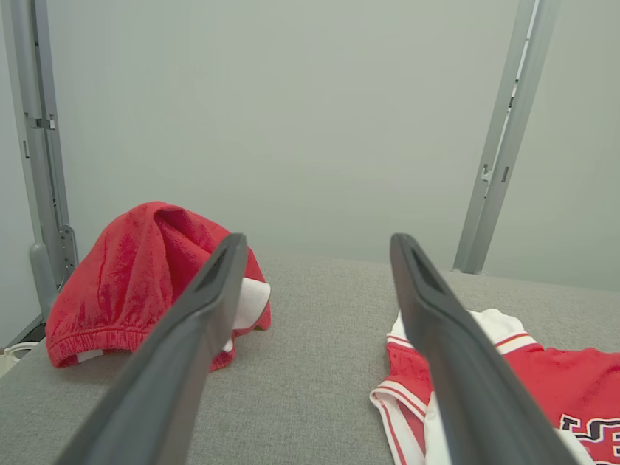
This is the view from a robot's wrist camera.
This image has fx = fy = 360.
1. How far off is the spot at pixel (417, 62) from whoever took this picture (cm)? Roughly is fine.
About 73 centimetres
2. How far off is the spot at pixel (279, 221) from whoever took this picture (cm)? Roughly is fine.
About 86 centimetres
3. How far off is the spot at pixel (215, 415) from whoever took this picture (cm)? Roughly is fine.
About 28 centimetres
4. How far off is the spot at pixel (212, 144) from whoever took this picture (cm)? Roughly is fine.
About 80 centimetres
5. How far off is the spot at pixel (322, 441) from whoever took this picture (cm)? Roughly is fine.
About 27 centimetres
